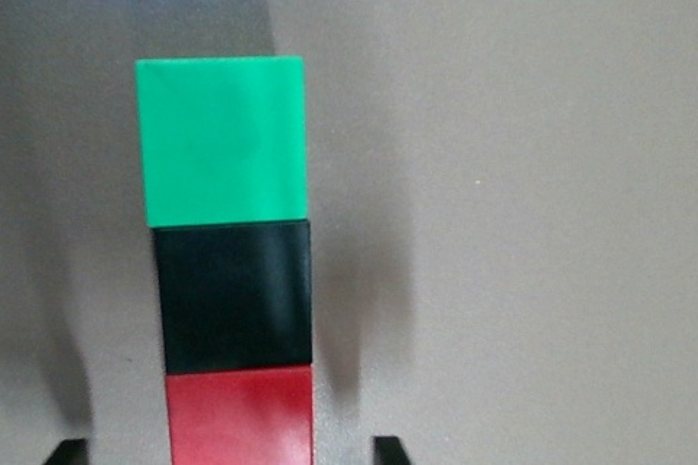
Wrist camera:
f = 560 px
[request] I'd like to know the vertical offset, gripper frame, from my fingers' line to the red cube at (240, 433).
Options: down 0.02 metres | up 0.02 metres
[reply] up 0.02 metres
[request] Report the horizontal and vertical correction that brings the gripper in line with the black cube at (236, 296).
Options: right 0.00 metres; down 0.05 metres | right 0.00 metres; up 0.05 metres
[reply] right 0.00 metres; up 0.05 metres
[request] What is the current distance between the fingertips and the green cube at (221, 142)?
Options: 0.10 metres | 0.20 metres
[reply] 0.10 metres
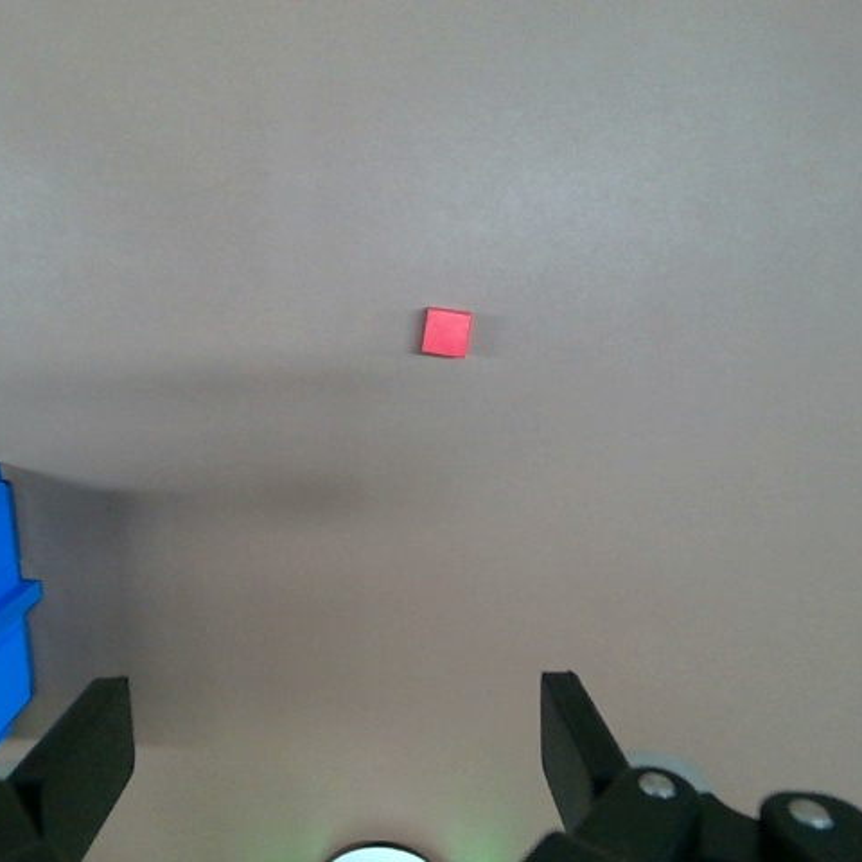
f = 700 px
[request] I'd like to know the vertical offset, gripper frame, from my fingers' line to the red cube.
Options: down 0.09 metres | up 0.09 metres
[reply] up 0.09 metres
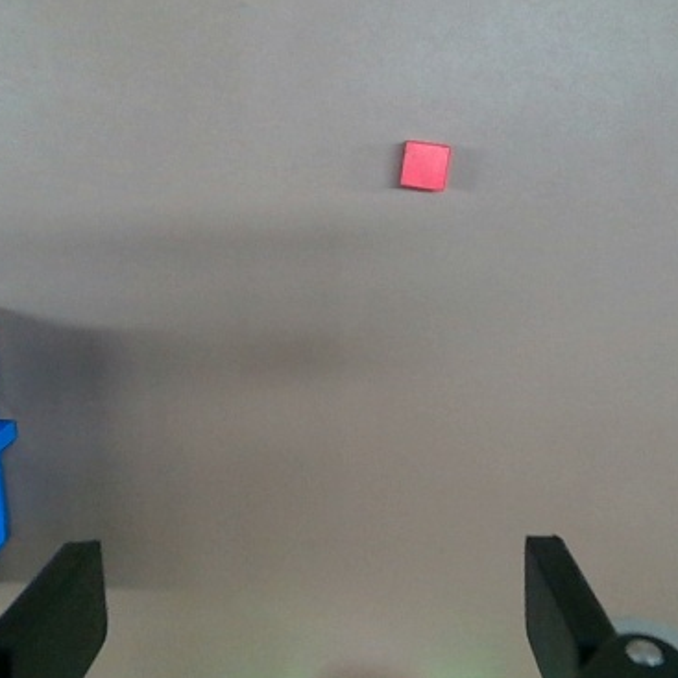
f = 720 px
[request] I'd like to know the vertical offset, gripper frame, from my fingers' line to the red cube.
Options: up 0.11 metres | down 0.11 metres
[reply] up 0.11 metres
